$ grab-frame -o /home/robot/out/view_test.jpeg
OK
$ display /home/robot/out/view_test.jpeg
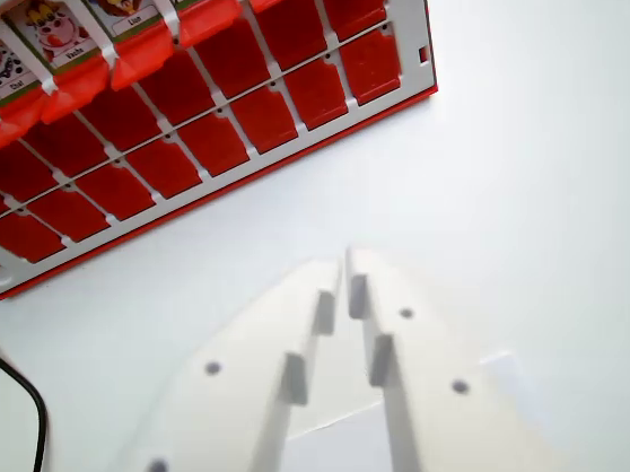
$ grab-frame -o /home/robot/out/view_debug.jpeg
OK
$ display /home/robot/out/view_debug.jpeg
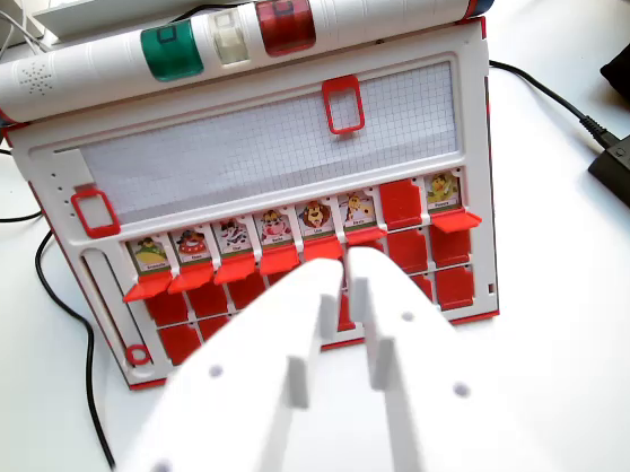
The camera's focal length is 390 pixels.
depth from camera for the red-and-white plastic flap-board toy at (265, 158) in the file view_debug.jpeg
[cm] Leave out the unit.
26.0
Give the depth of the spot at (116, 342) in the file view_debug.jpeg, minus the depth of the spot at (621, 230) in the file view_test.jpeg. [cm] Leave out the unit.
8.4
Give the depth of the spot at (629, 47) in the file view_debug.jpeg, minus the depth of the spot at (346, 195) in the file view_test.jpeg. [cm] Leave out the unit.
14.3
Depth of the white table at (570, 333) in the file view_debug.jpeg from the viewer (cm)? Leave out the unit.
31.2
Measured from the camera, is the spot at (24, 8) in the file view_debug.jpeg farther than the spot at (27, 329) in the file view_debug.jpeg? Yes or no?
Yes.
